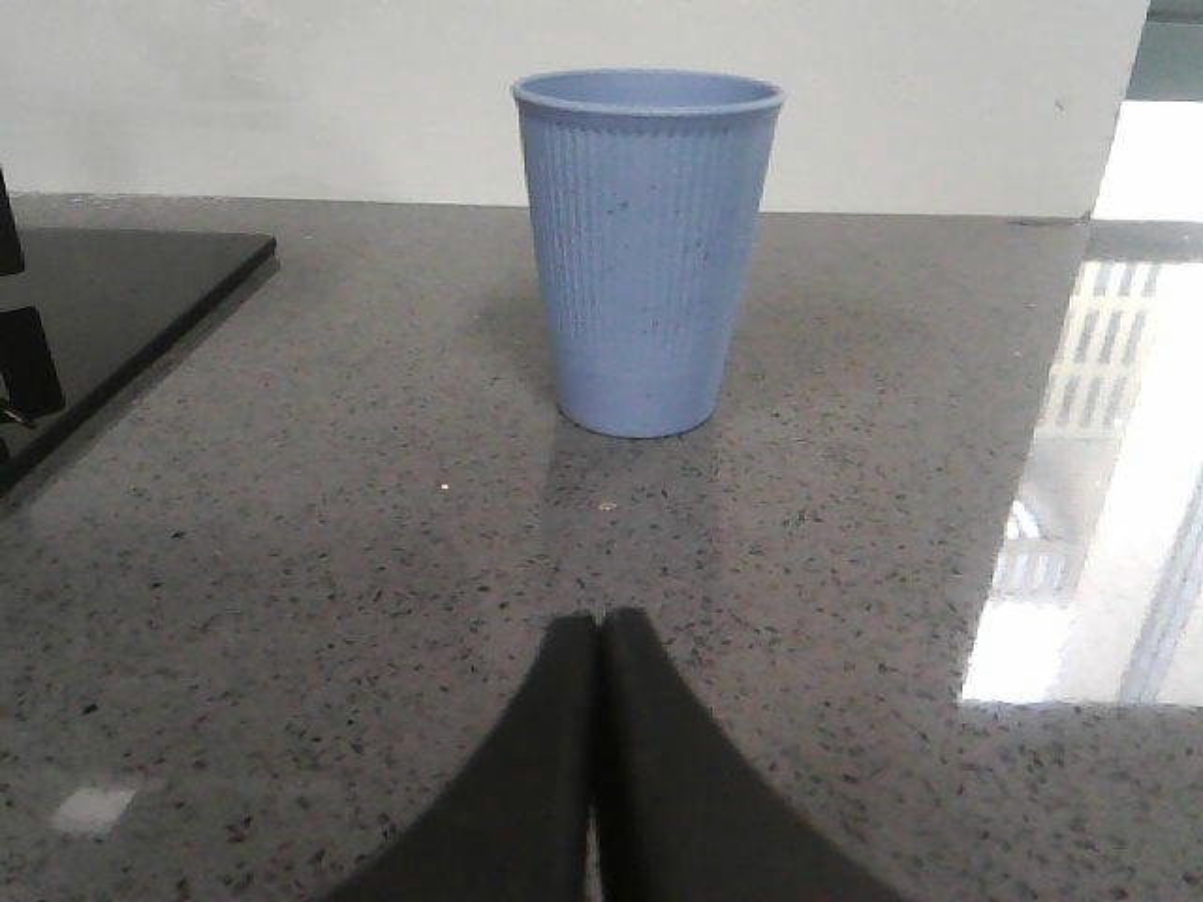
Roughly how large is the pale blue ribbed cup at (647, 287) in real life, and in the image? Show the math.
Physical size ≈ 12.5 cm
Edge pixels: (647, 70), (647, 438)
Size in pixels = 438 - 70 = 368 px
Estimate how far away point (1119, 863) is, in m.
0.171
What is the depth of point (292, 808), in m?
0.176
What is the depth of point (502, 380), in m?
0.345
